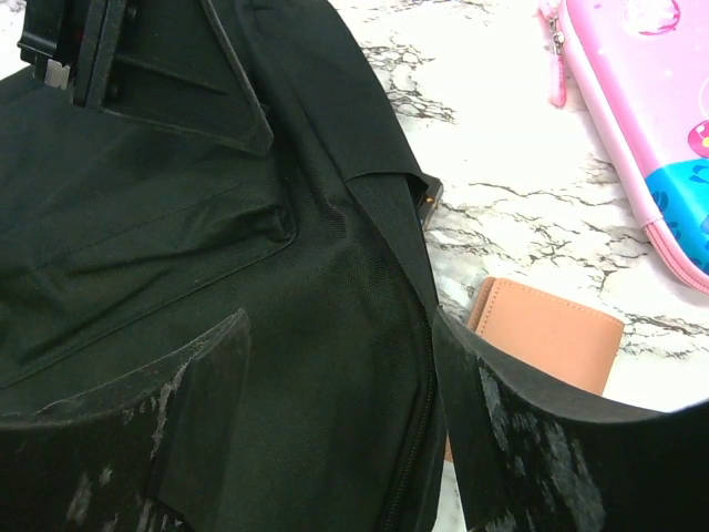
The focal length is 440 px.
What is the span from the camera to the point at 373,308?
212mm

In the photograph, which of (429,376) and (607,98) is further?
(607,98)

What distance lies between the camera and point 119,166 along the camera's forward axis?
0.821 ft

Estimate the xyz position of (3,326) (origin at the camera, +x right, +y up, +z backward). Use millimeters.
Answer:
(-199, -33, -242)

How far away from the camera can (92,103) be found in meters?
0.166

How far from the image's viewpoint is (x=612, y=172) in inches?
10.51

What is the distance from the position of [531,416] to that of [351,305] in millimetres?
151

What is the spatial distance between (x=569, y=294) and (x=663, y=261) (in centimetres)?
5.5

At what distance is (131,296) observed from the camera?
238 millimetres

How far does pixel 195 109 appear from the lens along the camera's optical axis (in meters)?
0.194

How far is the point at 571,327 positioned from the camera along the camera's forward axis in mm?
231

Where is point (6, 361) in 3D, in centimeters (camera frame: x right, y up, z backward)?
(-20.4, -5.4, -24.9)

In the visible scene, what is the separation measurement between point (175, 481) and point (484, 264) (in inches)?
8.67

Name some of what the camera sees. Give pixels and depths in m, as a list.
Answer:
- pink case (649, 122): 0.232 m

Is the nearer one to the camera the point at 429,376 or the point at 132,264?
the point at 429,376

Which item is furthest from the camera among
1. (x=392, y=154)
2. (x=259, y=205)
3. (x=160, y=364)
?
(x=392, y=154)

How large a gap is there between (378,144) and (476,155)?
0.081 m

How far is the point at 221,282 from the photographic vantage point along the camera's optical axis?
227mm
